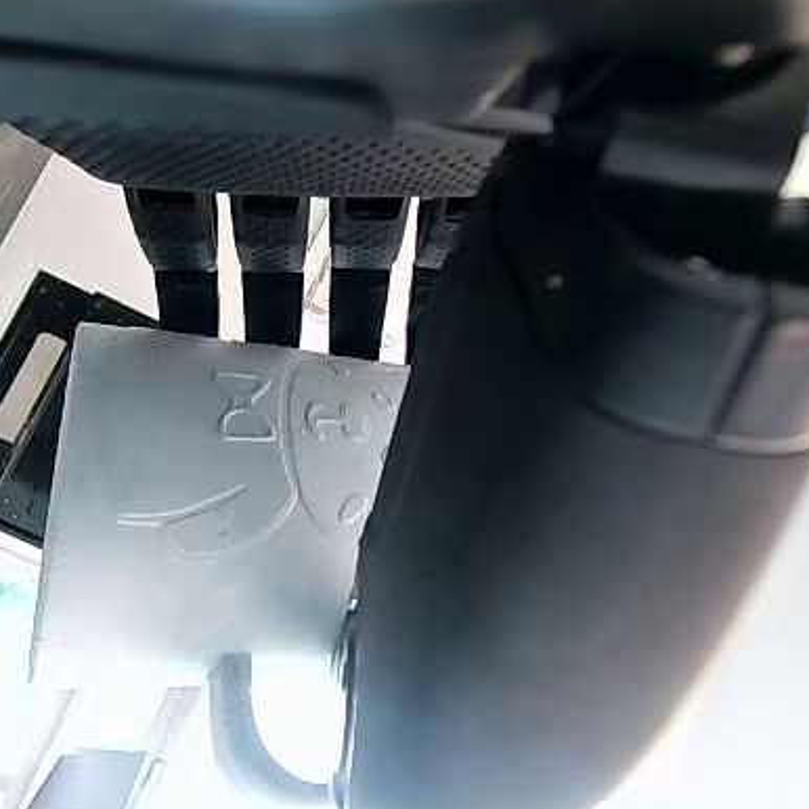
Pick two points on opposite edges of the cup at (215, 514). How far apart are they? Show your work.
True span ≈ 5.9 cm
Opposite edges: (193, 673), (241, 343)
Apparent span = √((241 − 193)² + (673 − 343)²) = 333 px
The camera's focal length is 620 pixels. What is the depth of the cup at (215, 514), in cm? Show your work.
Depth = focal length × true span / apparent span = 620 × 5.9 / 333 = 11.0 cm
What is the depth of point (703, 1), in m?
0.04
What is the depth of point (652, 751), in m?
0.06
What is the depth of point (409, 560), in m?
0.06
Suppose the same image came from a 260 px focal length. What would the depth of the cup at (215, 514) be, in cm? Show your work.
Depth = focal length × true span / apparent span = 260 × 5.9 / 333 = 4.6 cm
